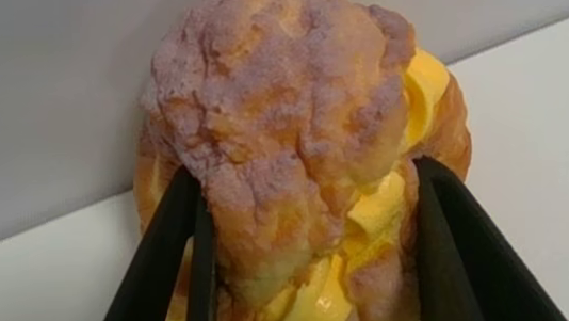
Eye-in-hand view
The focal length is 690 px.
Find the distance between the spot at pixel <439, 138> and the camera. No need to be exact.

Estimated at 13 cm.

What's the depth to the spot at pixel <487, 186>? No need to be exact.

Approximately 16 cm.

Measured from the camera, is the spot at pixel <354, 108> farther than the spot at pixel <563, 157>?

nope

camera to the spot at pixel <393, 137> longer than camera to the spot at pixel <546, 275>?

nope

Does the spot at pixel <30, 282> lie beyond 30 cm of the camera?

nope

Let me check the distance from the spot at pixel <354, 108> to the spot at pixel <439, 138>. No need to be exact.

3 cm

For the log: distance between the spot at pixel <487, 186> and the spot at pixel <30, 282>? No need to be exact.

Around 11 cm.

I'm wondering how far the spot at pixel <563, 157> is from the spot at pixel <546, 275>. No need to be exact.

The distance is about 3 cm.

